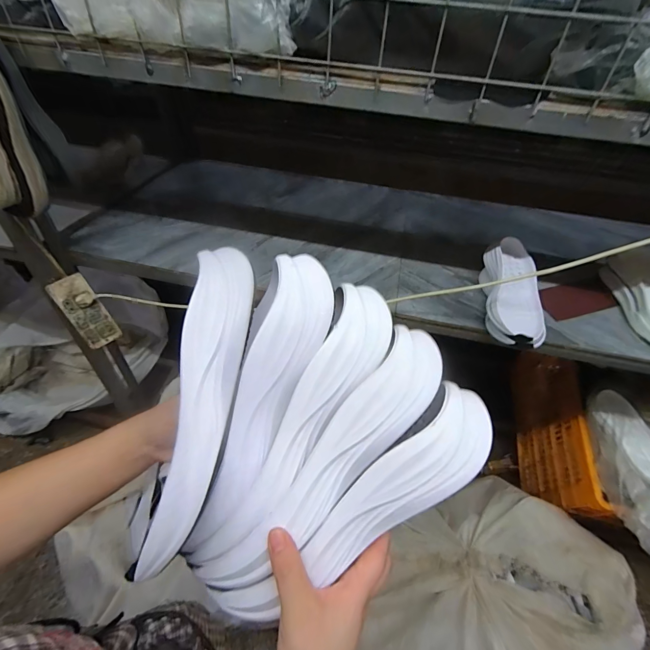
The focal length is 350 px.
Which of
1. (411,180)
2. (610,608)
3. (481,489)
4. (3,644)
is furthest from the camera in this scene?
(411,180)

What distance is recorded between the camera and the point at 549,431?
1.204 meters

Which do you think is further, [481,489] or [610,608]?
[481,489]

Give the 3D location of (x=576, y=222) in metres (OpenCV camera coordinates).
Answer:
(0.802, -0.326, 1.102)

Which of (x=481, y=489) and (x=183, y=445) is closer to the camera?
(x=183, y=445)

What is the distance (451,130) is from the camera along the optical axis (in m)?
1.741

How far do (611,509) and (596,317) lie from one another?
1.801ft

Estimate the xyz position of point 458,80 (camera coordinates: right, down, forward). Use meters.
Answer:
(0.170, -0.313, 0.442)

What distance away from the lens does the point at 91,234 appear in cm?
87.8

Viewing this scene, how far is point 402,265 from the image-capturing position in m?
0.851

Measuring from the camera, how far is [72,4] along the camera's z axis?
48.5cm

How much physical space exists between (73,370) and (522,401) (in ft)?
7.020

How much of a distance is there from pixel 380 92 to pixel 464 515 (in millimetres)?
1094

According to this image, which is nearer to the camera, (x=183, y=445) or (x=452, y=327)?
(x=183, y=445)

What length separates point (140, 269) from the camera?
0.807 m

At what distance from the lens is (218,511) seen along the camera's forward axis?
0.280 meters

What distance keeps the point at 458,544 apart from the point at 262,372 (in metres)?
0.941

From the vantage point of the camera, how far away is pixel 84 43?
0.520 m

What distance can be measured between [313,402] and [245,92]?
1.579 feet

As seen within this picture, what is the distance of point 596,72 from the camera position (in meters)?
0.441

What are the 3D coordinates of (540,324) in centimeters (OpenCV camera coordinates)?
(40.9, 0.0, 65.6)

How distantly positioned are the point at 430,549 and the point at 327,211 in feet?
3.304

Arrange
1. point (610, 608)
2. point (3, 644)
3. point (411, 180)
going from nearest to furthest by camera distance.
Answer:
point (3, 644)
point (610, 608)
point (411, 180)
